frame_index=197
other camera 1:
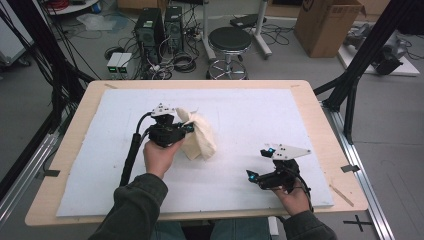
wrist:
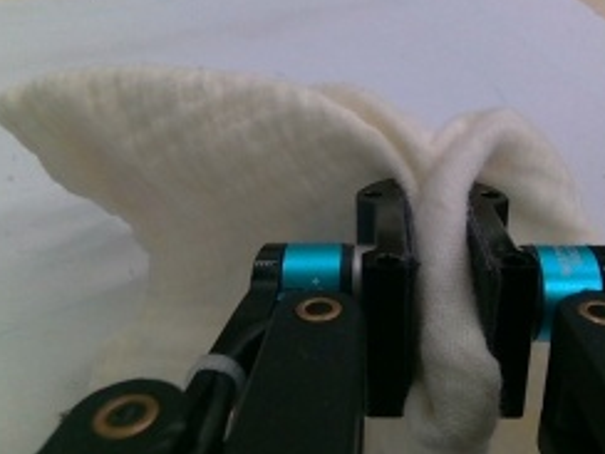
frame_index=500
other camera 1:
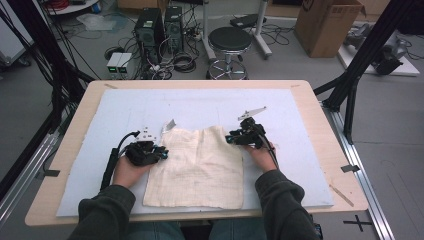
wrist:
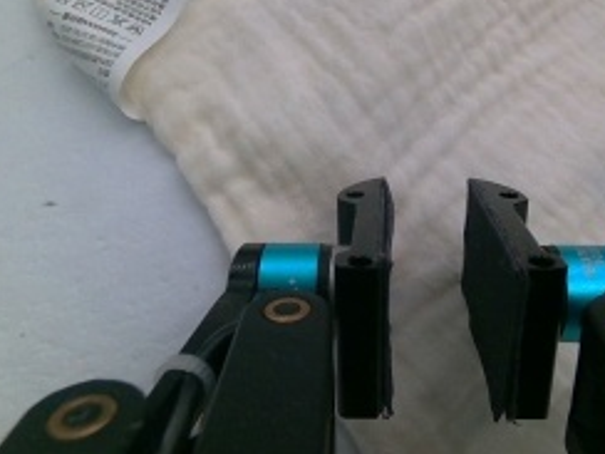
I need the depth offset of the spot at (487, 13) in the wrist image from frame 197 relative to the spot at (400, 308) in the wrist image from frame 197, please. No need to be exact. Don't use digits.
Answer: Thirteen inches
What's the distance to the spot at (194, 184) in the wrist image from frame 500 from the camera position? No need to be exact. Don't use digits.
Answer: Five inches
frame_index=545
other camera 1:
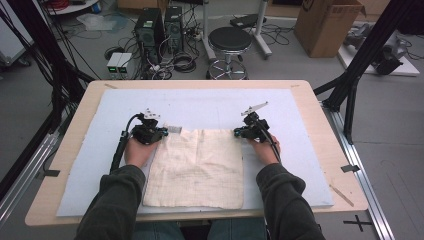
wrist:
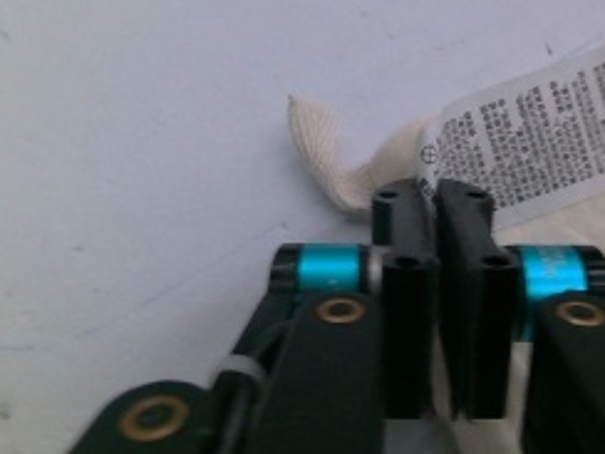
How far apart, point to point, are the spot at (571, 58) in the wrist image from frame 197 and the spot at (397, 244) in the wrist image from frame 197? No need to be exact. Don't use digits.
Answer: Sixteen inches
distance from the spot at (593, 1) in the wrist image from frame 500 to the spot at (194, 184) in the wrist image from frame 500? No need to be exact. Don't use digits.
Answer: Five inches
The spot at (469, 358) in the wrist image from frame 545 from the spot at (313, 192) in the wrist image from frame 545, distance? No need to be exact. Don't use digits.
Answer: Two inches
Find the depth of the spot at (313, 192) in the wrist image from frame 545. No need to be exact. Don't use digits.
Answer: Five inches
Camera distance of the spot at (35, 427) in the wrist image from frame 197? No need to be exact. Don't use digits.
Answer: Seven inches
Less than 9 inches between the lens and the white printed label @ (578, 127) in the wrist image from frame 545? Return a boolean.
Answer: True
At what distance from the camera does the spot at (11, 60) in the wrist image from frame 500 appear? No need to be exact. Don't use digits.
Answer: Six inches
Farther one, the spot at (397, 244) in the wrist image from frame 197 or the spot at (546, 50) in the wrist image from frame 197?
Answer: The spot at (546, 50) in the wrist image from frame 197
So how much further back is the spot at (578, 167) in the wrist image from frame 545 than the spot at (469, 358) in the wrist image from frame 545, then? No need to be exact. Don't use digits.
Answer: One inch
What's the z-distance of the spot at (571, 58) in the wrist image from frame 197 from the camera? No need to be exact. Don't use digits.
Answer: Sixteen inches
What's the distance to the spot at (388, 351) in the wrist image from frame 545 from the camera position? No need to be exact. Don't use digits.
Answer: Three inches
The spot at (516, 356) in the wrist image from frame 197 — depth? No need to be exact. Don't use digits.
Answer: Three inches
